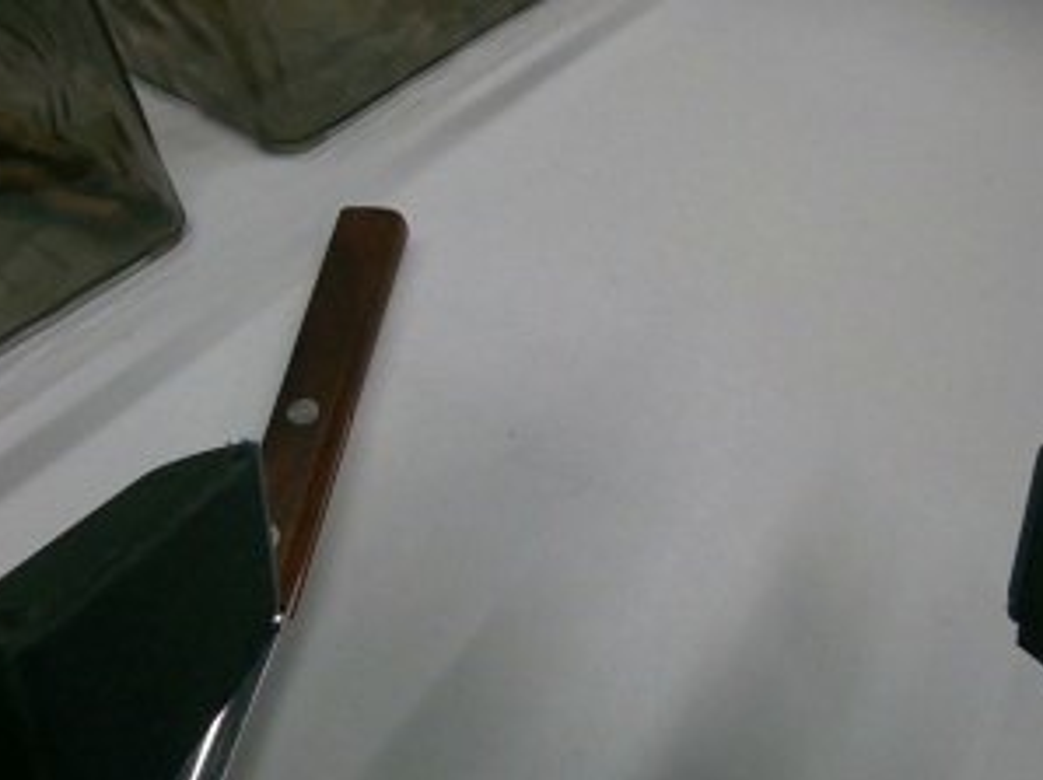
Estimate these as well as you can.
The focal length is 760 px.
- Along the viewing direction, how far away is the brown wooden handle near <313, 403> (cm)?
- The depth is 14.7 cm.
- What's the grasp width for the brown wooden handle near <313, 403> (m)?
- I'd put it at 0.014 m.
